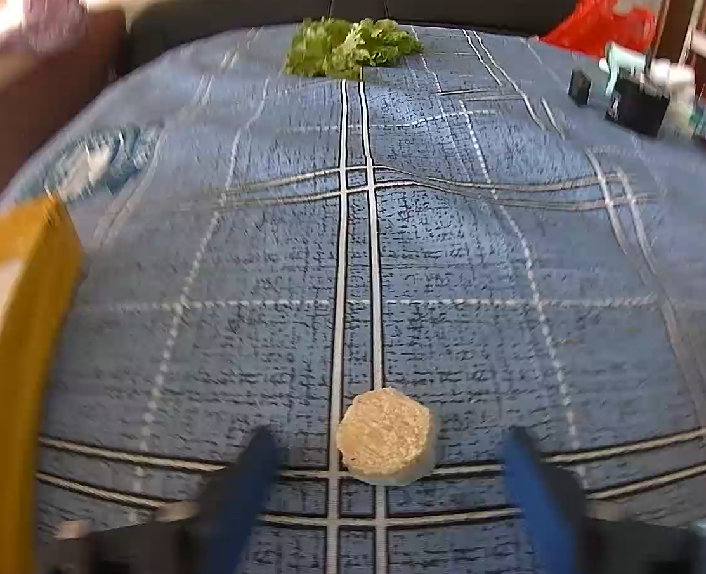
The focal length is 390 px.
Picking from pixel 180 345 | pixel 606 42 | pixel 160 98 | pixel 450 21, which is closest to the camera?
pixel 180 345

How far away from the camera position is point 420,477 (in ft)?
0.35

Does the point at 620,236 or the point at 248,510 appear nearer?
the point at 248,510

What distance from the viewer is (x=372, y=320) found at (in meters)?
0.15

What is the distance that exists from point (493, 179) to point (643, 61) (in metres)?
0.25

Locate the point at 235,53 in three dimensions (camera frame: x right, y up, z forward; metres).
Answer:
(-0.154, 0.297, 0.415)

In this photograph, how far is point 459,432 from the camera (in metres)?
0.12

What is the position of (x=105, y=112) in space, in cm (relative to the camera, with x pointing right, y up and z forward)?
(-27.8, 20.0, 33.9)

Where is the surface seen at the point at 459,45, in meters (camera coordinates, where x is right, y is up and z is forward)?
(0.125, 0.311, 0.415)

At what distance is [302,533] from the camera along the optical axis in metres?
0.10

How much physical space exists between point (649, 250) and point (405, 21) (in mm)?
1282

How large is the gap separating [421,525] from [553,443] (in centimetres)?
5.3

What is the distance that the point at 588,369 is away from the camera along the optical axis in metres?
0.13

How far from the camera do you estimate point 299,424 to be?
0.404ft

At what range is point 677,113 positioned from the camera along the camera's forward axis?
10.86 inches

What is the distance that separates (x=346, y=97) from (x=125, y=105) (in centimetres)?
26.2

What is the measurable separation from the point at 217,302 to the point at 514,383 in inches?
4.83

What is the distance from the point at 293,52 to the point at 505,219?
0.32 meters

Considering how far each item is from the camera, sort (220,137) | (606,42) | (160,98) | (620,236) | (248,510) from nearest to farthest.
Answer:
(248,510), (620,236), (220,137), (160,98), (606,42)

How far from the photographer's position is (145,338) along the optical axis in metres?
0.15

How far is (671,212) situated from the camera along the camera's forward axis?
169 millimetres

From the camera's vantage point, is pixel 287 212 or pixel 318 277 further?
pixel 287 212

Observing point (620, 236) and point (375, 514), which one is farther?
point (620, 236)
